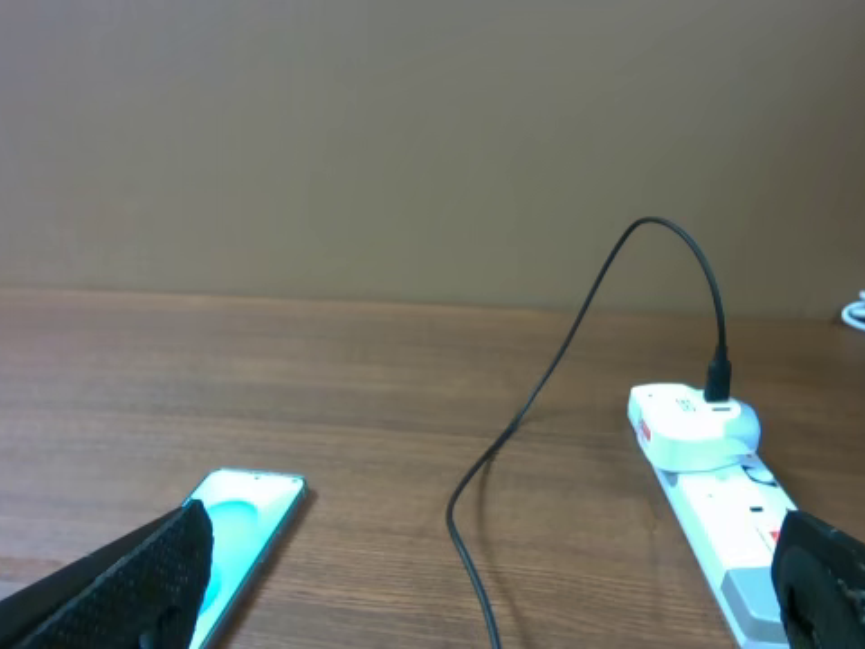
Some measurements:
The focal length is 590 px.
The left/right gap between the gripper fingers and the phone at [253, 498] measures 14.9 cm to the left.
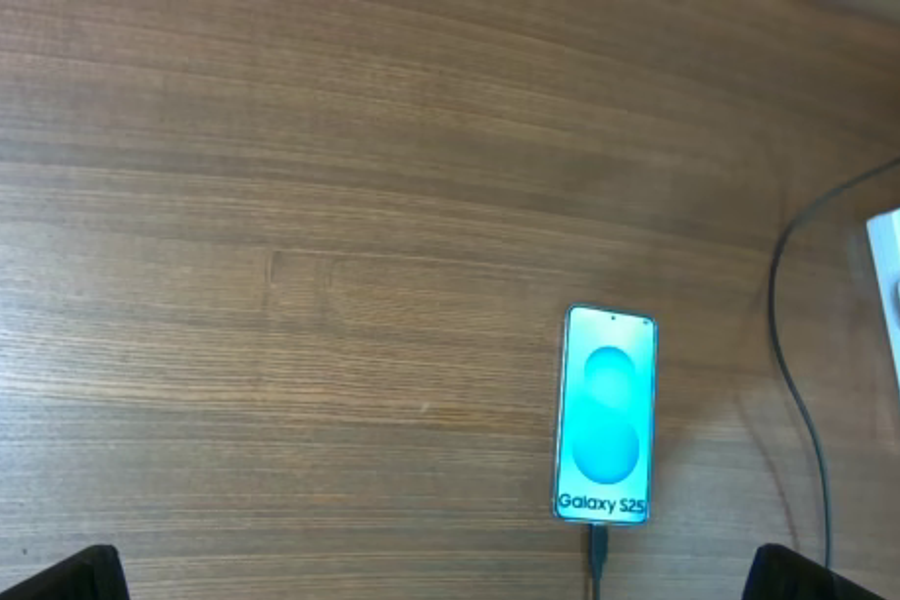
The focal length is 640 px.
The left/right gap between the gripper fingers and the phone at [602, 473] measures 11.0 cm to the right.
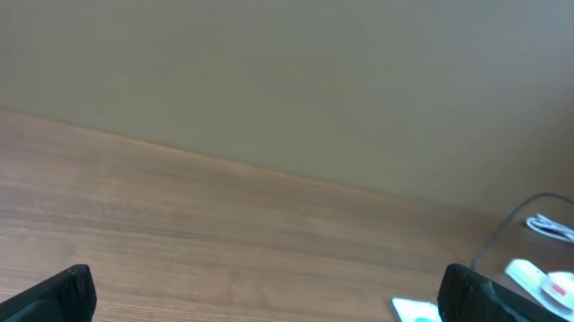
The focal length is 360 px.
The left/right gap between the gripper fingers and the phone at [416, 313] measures 17.7 cm to the right.
